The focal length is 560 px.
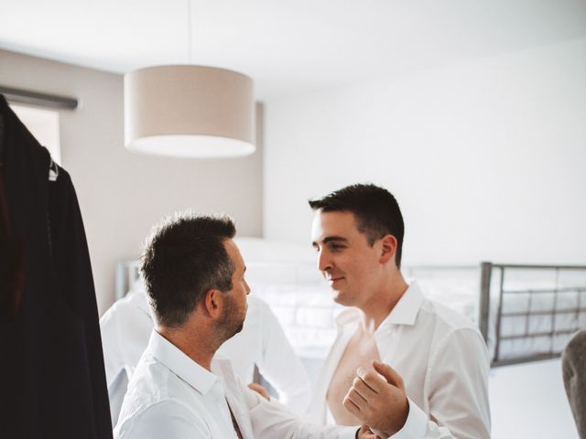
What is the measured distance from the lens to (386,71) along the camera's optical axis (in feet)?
15.1

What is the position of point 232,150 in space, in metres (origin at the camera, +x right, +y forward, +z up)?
(-0.27, 2.45, 0.30)

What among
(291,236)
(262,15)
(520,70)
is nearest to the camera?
(262,15)

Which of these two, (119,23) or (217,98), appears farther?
(119,23)

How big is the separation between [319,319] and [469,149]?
1948 mm

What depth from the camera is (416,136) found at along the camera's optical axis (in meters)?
4.64

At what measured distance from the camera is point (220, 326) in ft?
3.80

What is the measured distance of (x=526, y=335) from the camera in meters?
2.85

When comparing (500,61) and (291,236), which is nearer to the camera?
(500,61)

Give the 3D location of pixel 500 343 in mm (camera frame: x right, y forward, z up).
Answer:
(1014, 2746, -607)

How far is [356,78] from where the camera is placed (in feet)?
15.8

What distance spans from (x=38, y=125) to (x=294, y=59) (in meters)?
2.13

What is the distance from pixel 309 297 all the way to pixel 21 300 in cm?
276

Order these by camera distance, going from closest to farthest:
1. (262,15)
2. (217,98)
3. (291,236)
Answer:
(217,98) → (262,15) → (291,236)

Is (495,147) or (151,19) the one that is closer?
(151,19)

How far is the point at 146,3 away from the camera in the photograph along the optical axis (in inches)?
124

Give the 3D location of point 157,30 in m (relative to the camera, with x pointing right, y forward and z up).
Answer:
(-0.87, 3.60, 1.21)

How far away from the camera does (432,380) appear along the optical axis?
50.6 inches

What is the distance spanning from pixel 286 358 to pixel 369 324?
435 mm

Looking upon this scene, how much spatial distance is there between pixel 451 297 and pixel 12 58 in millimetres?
3432

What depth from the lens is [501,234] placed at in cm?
412

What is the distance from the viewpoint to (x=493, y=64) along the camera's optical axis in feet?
13.7

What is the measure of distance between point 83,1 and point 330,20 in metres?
1.43
